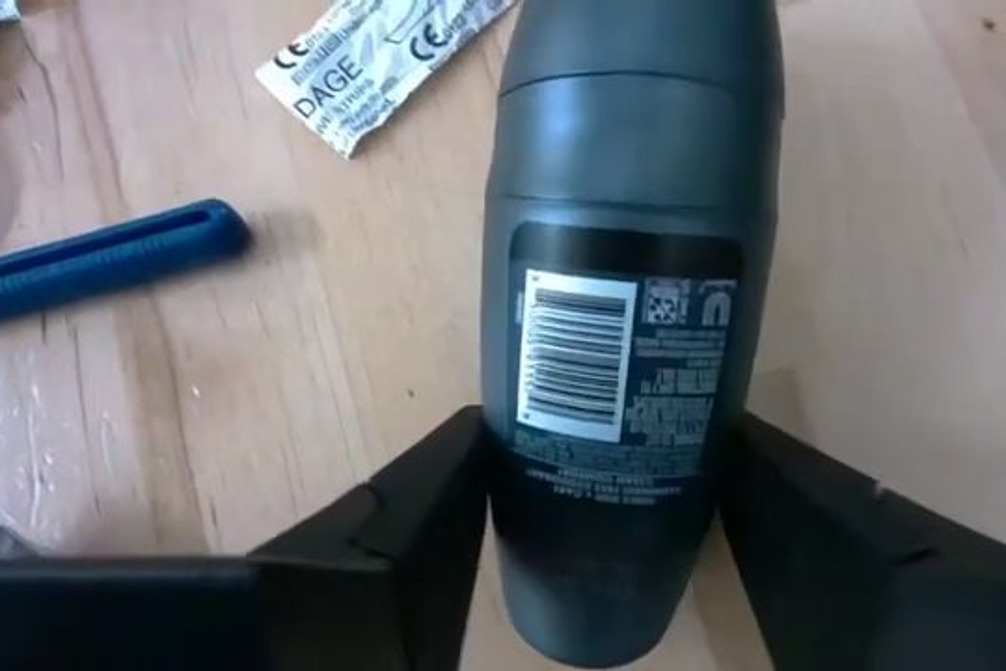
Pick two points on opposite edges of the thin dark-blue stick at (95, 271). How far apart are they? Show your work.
True size ≈ 1.2 cm
Opposite edges: (85, 234), (102, 295)
Apparent size = √((102 - 85)² + (295 - 234)²) = 63 px
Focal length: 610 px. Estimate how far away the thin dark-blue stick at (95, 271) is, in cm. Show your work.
Distance = focal length × true size / apparent size = 610 × 1.2 / 63 = 11.6 cm
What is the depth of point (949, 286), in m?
0.110
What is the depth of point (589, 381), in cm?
8.2
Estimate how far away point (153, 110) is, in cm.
12.7
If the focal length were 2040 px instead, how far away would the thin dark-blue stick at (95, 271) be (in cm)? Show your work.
Distance = focal length × true size / apparent size = 2040 × 1.2 / 63 = 38.9 cm
